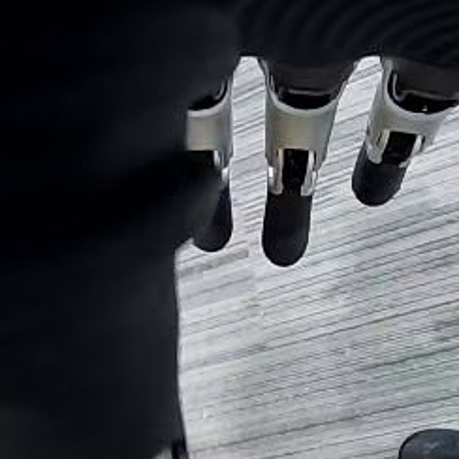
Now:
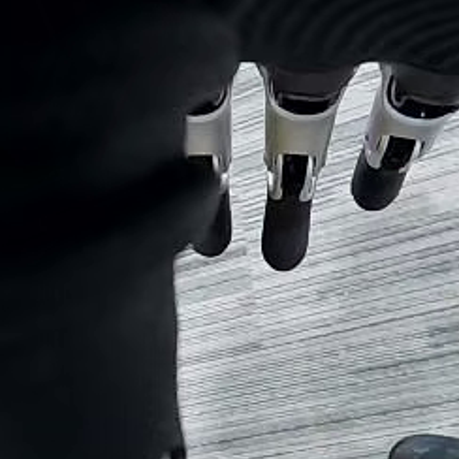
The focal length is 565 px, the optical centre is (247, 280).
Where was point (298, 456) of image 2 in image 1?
[308, 455]
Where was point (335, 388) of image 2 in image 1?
[343, 386]
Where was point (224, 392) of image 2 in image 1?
[232, 394]
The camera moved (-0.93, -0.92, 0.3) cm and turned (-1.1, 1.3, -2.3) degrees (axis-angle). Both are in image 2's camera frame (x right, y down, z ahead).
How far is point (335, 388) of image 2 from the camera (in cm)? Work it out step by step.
Same point in image 1: (343, 386)
Lens distortion: small
With the camera's turn undone = (343, 386) rotated by (1.1, -1.3, 2.3) degrees = (325, 378)
Disparity in x = 325 - 335 = -10 px
Pixels from centre = 325 - 247 = 78 px
Depth = (focal length * move right - pixels from centre * move ahead) / disparity = (565 * (-0.93) - 78 * 0.3) / (-10) = (-525.45 - 23.4) / (-10) = -548.85 / (-10) = 54.9 cm
